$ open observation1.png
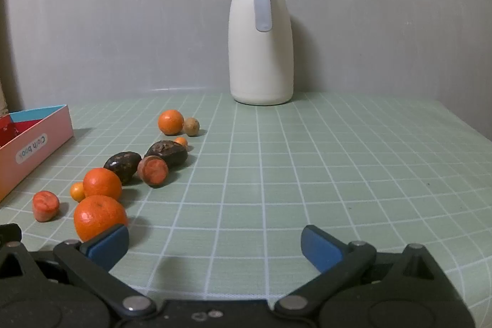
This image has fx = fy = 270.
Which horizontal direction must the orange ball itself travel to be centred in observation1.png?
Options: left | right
right
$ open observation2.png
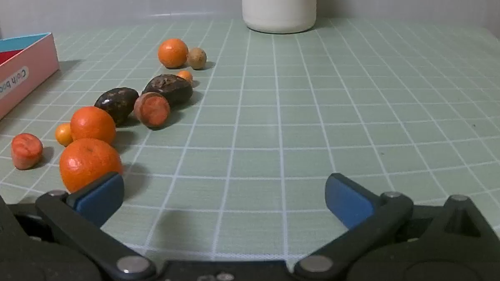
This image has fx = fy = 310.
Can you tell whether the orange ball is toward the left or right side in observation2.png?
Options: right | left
left
